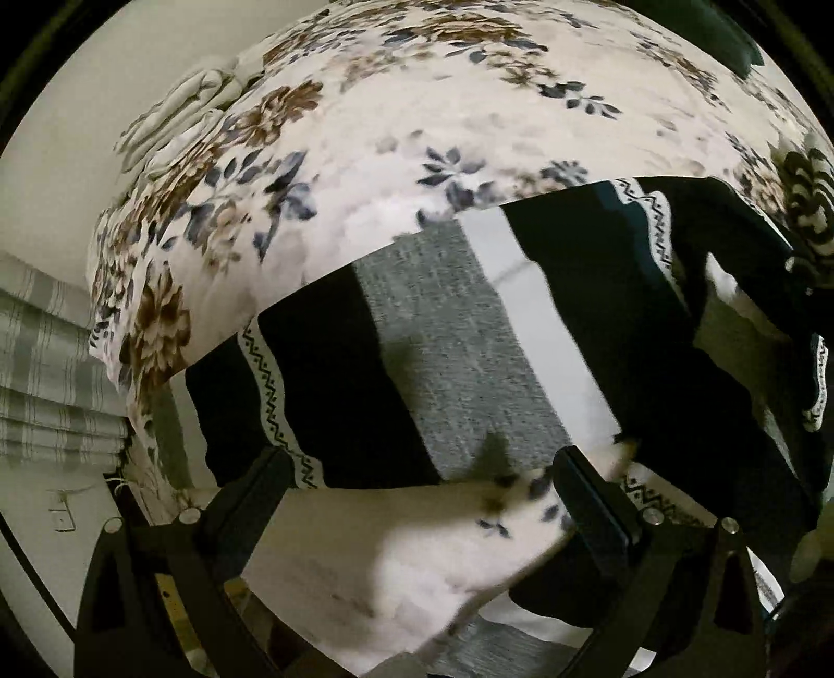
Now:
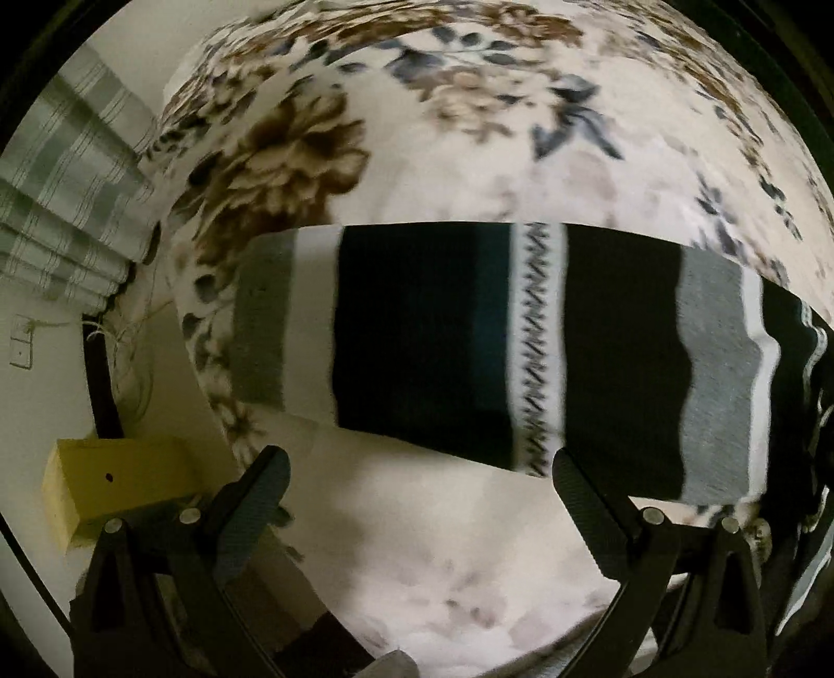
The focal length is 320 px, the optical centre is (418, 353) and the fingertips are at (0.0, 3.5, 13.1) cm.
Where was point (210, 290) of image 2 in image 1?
[151, 429]
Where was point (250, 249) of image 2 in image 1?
[157, 397]
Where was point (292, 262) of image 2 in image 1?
[173, 399]
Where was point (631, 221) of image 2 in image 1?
[318, 269]
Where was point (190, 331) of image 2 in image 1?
[152, 458]
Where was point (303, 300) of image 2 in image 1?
[182, 418]
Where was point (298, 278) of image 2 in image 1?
[178, 407]
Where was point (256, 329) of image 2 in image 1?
[168, 443]
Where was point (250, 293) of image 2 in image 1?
[160, 423]
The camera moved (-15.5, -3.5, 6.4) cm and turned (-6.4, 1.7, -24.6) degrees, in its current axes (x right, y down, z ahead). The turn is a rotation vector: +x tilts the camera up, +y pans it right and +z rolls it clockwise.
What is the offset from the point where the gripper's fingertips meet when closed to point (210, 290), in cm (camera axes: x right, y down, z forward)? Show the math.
Match in image 1: (151, 429)
Lens distortion: too large to triangulate
Depth ≈ 17.8 cm
Right of the camera ≈ -14.0 cm
Down from the camera ≈ -4.2 cm
From the fingertips = (right, down, depth) - fingertips = (-14.0, -4.2, 17.8) - (0.0, 3.5, 13.1) = (-14.0, -7.7, 4.7) cm
Between the fingers? no
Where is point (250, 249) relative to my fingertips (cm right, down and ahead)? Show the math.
Match in image 1: (157, 397)
Lens distortion: too large to triangulate
Depth ≈ 16.4 cm
Right of the camera ≈ -10.0 cm
Down from the camera ≈ -6.2 cm
From the fingertips = (right, down, depth) - fingertips = (-10.0, -6.2, 16.4) - (0.0, 3.5, 13.1) = (-10.0, -9.7, 3.3) cm
Between the fingers? no
